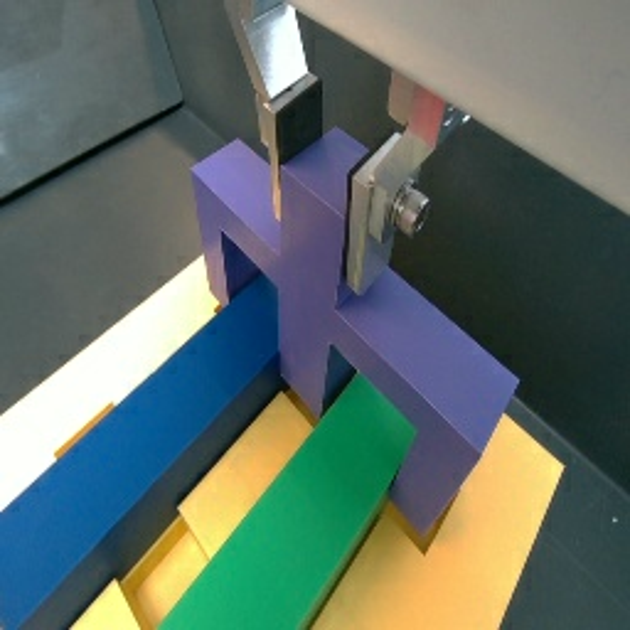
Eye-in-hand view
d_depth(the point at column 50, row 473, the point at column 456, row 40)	93 mm
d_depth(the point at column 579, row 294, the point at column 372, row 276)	102 mm
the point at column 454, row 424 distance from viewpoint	127 mm
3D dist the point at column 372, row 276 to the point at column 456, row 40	74 mm
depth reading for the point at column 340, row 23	84 mm
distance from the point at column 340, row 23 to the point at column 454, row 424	96 mm
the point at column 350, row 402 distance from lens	183 mm
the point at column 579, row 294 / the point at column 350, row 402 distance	165 mm
